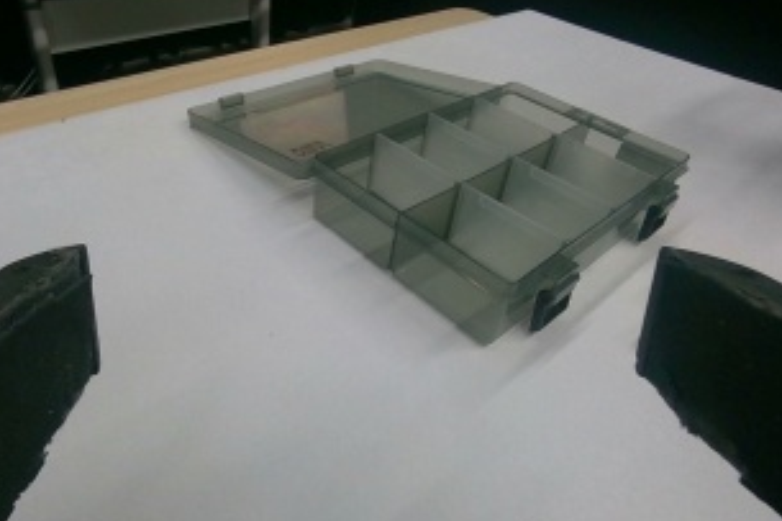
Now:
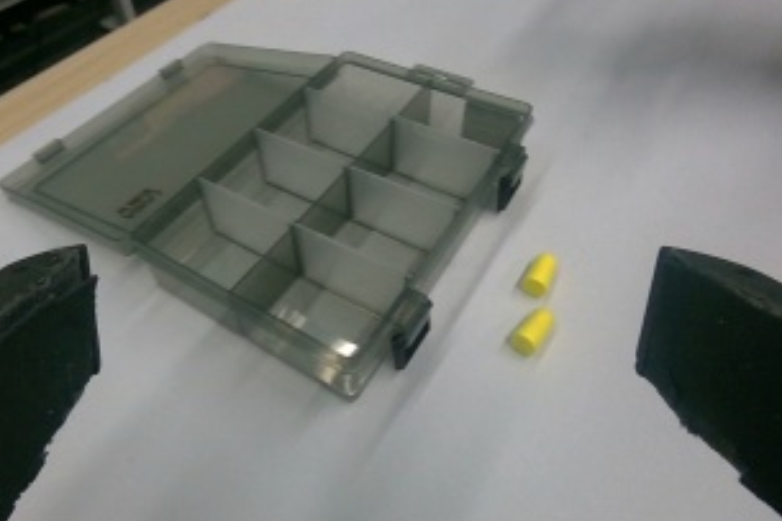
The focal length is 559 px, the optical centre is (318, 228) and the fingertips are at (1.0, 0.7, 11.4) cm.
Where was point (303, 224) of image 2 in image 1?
[470, 184]
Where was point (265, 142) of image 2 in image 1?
[434, 126]
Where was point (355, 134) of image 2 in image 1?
[518, 138]
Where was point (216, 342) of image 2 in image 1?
[360, 271]
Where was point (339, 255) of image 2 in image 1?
[496, 220]
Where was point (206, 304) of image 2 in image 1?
[361, 234]
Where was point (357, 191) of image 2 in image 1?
[513, 182]
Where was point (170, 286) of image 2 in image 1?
[326, 218]
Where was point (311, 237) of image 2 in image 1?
[474, 197]
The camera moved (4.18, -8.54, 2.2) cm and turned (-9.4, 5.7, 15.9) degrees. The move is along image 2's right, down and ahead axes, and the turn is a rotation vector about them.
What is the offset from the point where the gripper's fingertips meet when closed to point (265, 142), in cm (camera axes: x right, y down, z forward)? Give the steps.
Same point in image 1: (434, 126)
Lens distortion: small
Without the rotation = (434, 126) rotated by (9.4, -5.7, -15.9) degrees = (335, 9)
Shift in y = 9 - 142 = -133 px
Pixels from centre = 9 - 228 = -219 px
Depth = (focal length · move down - pixels from centre · move ahead) / shift = (559 · (-8.54) - (-219) · 2.2) / (-133) = (-4773.86 - (-481.8)) / (-133) = -4292.06 / (-133) = 32.3 cm
Right of the camera = (x - centre x) · depth / focal length = (265 - 318) · 32.3 / 559 = -3.1 cm
Down from the camera = (y - centre y) · depth / focal length = (142 - 228) · 32.3 / 559 = -5.0 cm
From the fingertips = (right, down, depth) - fingertips = (-3.1, -5.0, 32.3) - (1.0, 0.7, 11.4) = (-4.1, -5.7, 20.9) cm
Is that point where the fingertips would close? no
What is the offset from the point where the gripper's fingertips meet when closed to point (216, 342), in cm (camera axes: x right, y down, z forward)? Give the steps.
Same point in image 1: (360, 271)
Lens distortion: small
Without the rotation = (360, 271) rotated by (9.4, -5.7, -15.9) degrees = (302, 175)
Shift in y = 175 - 342 = -167 px
Pixels from centre = 175 - 228 = -53 px
Depth = (focal length · move down - pixels from centre · move ahead) / shift = (559 · (-8.54) - (-53) · 2.2) / (-167) = (-4773.86 - (-116.6)) / (-167) = -4657.26 / (-167) = 27.9 cm
Right of the camera = (x - centre x) · depth / focal length = (216 - 318) · 27.9 / 559 = -5.1 cm
Down from the camera = (y - centre y) · depth / focal length = (342 - 228) · 27.9 / 559 = 5.7 cm
From the fingertips = (right, down, depth) - fingertips = (-5.1, 5.7, 27.9) - (1.0, 0.7, 11.4) = (-6.1, 5.0, 16.5) cm
Is that point where the fingertips would close? no
